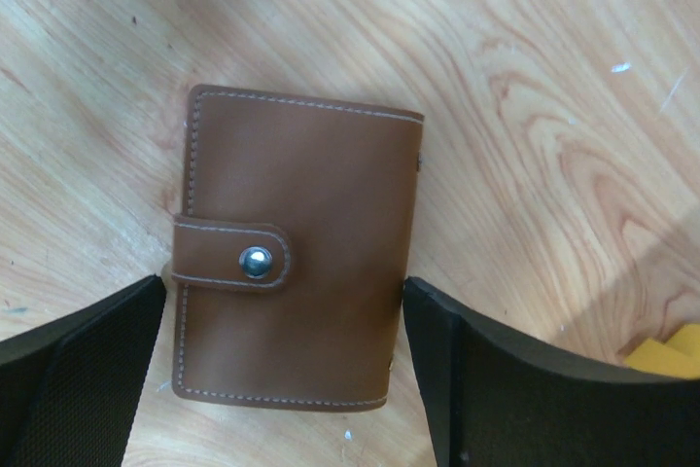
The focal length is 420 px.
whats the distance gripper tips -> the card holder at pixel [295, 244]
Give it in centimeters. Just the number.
2.3
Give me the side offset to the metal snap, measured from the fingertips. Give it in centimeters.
0.7 to the left
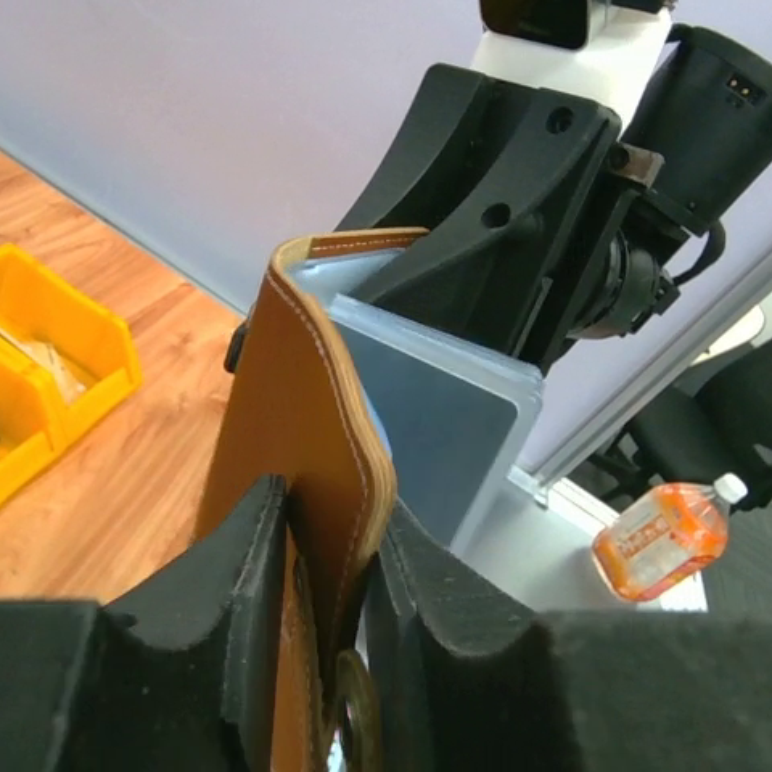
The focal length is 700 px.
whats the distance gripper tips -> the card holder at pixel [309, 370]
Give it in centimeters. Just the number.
3.3
